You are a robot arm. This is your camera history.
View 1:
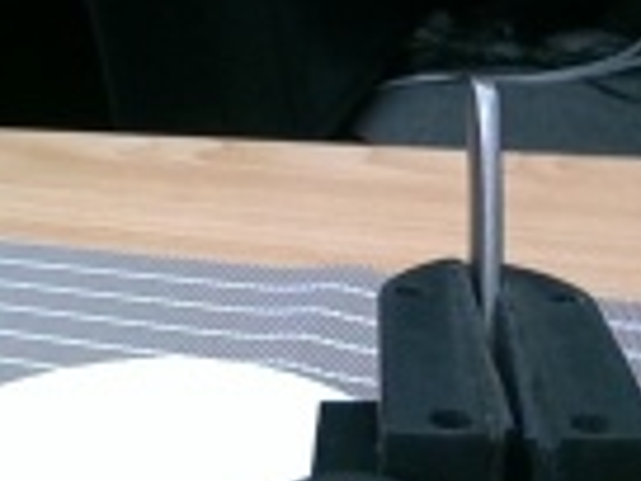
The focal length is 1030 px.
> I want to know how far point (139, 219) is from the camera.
About 15.7 inches.
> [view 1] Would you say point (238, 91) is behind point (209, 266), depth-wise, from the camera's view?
yes
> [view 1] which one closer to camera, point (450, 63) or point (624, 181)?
Point (624, 181).
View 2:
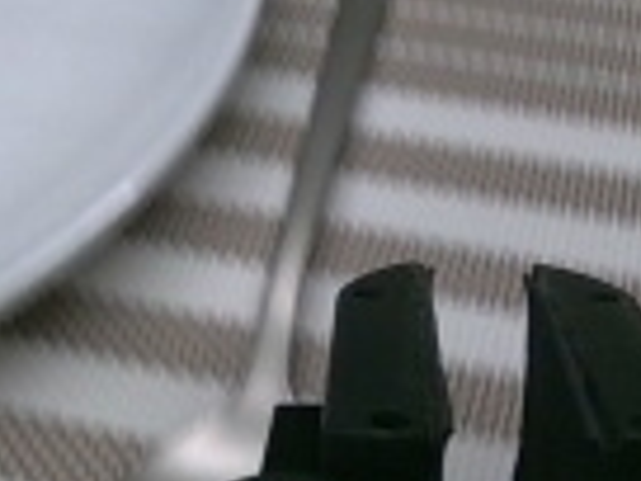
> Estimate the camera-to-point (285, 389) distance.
It's 6.0 inches away.
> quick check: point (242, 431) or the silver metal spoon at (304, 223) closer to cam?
It's point (242, 431).
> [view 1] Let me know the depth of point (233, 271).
The depth is 14.1 inches.
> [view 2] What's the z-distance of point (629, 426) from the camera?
2.9 inches.
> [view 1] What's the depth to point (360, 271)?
I'd estimate 13.4 inches.
